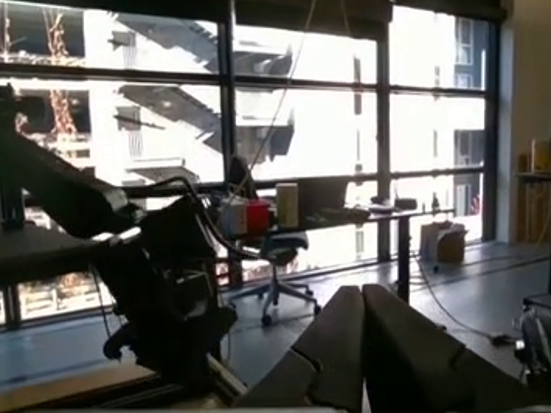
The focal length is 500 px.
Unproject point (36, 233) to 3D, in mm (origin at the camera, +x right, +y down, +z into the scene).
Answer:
(-618, 71, 1365)

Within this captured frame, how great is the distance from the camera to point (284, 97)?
417.4 cm

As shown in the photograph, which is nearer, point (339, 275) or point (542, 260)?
point (339, 275)

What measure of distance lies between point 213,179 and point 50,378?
5.927 ft

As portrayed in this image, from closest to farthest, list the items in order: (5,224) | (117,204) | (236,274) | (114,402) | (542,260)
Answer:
(117,204)
(114,402)
(5,224)
(236,274)
(542,260)

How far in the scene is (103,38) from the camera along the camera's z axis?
3.560 metres

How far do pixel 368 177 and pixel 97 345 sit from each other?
268.6cm

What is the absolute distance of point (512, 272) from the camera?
439.4 cm

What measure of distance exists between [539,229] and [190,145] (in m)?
3.727

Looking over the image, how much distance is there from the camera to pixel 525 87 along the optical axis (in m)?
4.945

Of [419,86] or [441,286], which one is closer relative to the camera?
[441,286]

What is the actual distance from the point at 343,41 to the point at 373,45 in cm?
32.2

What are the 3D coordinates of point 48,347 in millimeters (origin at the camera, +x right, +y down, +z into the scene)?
(-1387, 867, 3207)

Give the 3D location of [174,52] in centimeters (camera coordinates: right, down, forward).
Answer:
(-72.5, -112.6, 376.4)

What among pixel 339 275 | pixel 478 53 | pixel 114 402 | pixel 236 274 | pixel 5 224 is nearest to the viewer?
pixel 114 402

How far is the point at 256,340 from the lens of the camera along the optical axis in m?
3.225

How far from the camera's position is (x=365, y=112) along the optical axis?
4568 mm

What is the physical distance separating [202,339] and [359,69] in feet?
13.956

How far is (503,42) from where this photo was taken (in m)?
5.020

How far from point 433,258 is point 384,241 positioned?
0.546 metres

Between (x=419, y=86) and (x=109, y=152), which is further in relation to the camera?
(x=419, y=86)

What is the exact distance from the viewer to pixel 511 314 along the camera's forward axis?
3.403 m

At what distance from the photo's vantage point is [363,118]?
4.565 m
